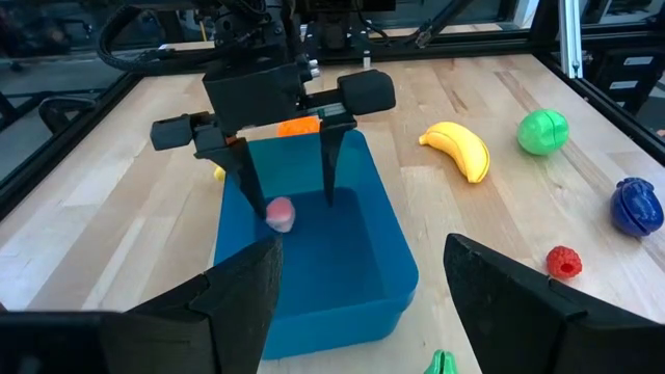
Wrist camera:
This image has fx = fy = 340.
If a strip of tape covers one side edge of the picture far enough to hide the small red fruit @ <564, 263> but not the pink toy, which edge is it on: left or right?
Right.
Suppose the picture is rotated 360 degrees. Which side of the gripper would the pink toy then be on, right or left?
Left.
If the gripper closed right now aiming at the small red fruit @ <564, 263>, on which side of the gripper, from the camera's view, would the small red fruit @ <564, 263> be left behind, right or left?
Right.
